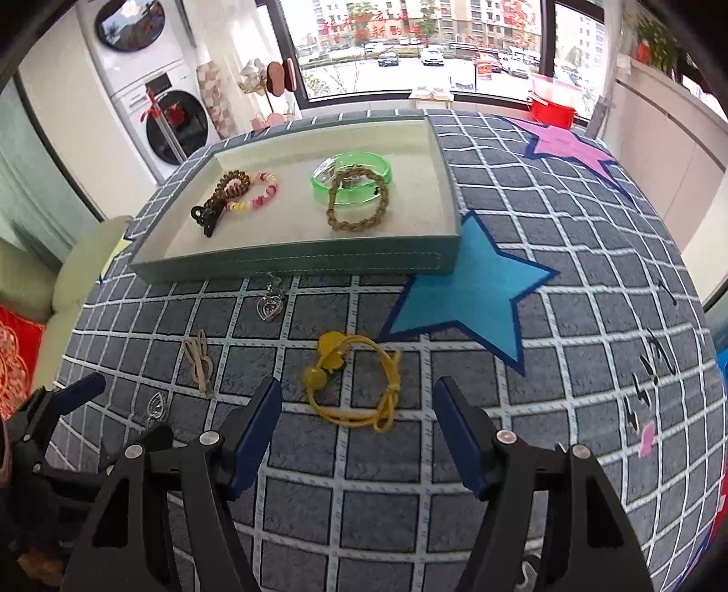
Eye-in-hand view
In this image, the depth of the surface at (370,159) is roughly 9.8 in.
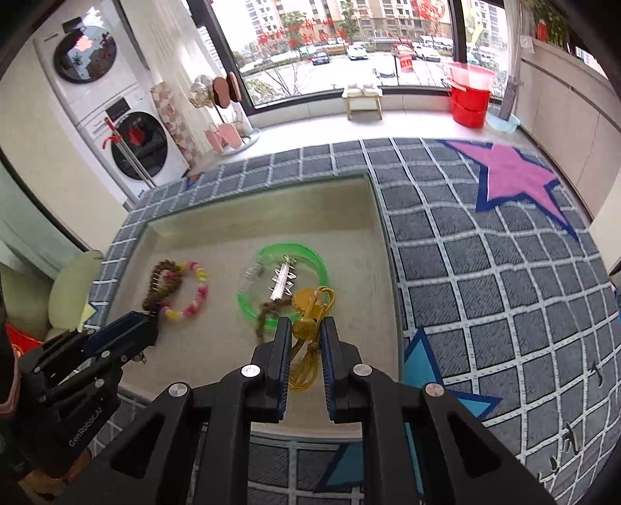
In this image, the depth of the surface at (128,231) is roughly 13.6 in.
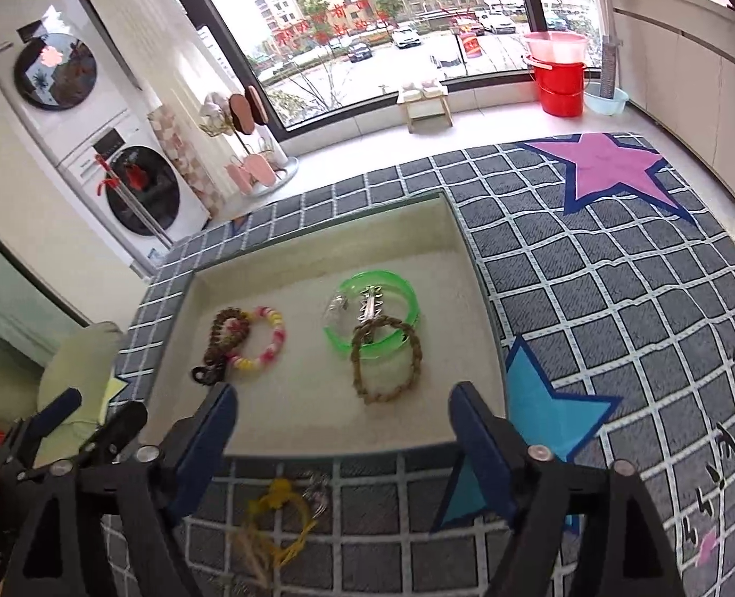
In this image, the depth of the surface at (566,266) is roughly 9.0 in.
